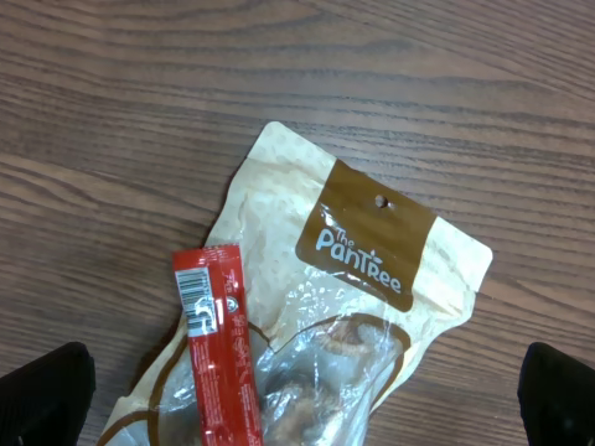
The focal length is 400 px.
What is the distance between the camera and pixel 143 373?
219mm

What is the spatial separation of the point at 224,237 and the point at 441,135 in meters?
0.14

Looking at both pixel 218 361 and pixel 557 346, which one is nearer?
pixel 218 361

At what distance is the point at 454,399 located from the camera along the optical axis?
0.24 m

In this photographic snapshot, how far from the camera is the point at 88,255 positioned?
8.38 inches

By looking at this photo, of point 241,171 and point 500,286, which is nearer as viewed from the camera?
point 241,171

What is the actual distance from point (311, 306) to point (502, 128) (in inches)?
6.25

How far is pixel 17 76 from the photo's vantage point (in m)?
0.21

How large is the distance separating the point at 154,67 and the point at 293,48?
0.249ft

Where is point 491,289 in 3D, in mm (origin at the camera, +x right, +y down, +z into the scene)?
(119, 41, 245)

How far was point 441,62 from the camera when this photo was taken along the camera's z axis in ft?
0.78

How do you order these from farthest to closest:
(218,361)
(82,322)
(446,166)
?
(446,166) > (82,322) > (218,361)

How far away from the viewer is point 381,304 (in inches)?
8.11

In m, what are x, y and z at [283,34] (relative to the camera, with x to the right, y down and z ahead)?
(-0.008, -0.105, 0.223)

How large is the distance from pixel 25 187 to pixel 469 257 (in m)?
0.25

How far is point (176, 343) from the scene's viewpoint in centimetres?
20.4

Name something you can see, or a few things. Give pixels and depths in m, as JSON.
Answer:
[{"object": "brown pouch", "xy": [367, 259], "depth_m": 0.210}, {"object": "red stick", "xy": [216, 353], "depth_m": 0.193}]

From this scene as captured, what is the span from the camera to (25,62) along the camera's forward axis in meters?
0.21
